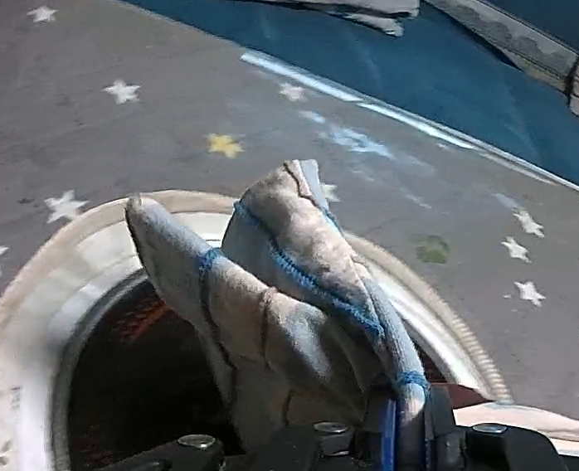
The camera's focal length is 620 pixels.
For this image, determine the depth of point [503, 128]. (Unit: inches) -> 54.3 inches
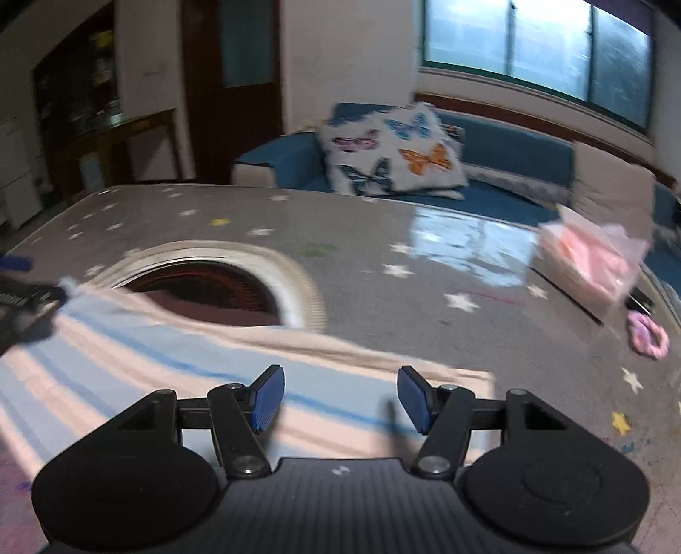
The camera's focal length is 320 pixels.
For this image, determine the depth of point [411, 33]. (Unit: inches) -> 49.6 inches
